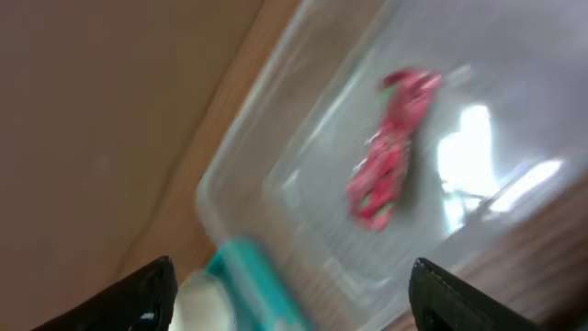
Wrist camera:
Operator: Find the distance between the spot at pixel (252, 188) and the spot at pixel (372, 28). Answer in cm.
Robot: Close to 21 centimetres.
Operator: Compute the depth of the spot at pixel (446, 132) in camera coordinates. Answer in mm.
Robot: 242 millimetres.
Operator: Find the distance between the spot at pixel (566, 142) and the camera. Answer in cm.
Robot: Roughly 20 centimetres from the viewpoint.
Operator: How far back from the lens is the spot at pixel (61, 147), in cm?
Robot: Roughly 37 centimetres.
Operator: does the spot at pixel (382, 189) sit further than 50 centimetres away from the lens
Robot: No
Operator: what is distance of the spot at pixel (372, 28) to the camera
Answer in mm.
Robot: I'd say 274 millimetres.
